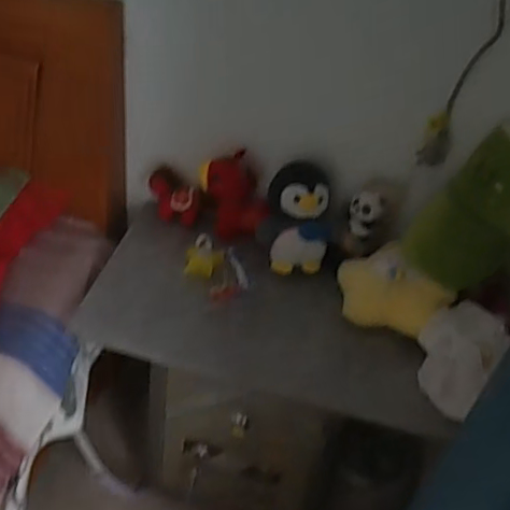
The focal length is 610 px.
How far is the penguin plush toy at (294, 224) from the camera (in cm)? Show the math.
Opposite edges: (292, 161), (291, 273)
Physical size ≈ 23.1 cm
Apparent size = √((292 − 291)² + (273 − 161)²) = 112 px
Depth = focal length × physical size ÷ apparent size = 610 × 23.1 ÷ 112 = 125.8 cm
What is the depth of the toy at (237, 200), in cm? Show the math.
Opposite edges: (222, 156), (247, 236)
Physical size ≈ 17.9 cm
Apparent size = √((247 − 222)² + (236 − 156)²) = 84 px
Depth = focal length × physical size ÷ apparent size = 610 × 17.9 ÷ 84 = 130.0 cm
